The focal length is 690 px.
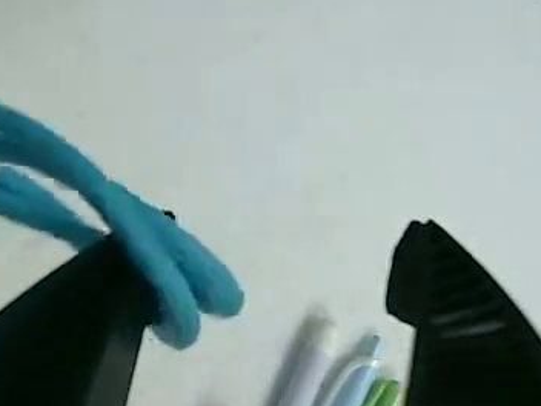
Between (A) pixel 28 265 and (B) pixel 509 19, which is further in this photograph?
(B) pixel 509 19

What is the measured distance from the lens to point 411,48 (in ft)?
1.123

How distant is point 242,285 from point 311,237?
0.129 feet

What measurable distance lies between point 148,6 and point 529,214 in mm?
217

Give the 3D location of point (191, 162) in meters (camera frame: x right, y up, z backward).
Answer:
(-0.035, 0.018, -0.300)

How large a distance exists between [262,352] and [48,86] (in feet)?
0.482

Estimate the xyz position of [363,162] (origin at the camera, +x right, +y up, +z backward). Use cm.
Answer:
(4.4, 1.9, -33.2)

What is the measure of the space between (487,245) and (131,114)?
0.188 m

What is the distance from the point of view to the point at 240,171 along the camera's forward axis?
309 mm

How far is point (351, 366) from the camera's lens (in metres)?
0.326

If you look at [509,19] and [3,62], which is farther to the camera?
[509,19]

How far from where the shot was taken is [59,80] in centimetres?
28.1

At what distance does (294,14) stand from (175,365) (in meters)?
0.166

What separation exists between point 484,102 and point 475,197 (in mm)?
49

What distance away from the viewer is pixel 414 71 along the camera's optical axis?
0.343 metres

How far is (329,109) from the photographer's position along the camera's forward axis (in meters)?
0.326

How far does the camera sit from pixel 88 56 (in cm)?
28.6

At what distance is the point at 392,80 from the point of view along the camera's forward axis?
33.8 centimetres

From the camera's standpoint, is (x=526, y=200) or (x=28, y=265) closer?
(x=28, y=265)

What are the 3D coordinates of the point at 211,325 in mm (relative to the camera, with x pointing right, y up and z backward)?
(-26, -52, -303)

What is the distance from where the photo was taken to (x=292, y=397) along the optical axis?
0.314 m
